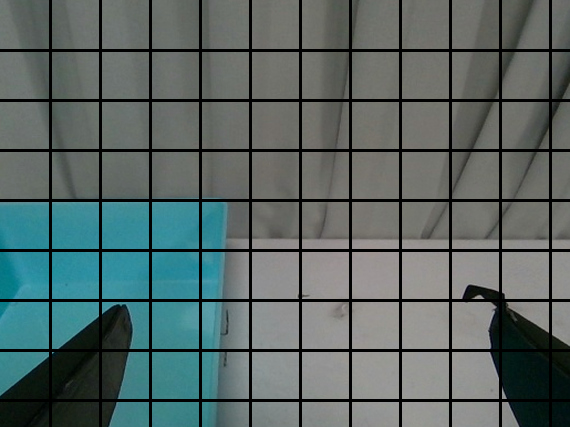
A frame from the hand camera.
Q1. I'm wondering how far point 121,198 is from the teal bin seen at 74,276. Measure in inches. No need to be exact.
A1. 4

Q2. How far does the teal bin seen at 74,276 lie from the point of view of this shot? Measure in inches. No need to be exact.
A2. 18

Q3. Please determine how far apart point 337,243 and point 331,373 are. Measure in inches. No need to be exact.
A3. 8

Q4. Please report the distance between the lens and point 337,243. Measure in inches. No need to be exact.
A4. 22

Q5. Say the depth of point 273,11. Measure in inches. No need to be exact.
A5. 15

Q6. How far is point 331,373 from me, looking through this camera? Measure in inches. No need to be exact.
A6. 16

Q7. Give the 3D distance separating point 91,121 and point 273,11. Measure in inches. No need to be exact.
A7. 8

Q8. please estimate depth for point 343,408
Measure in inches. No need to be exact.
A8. 15

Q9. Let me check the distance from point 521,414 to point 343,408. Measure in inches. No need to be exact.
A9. 12

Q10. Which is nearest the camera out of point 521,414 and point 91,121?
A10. point 521,414

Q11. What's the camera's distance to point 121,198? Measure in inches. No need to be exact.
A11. 20

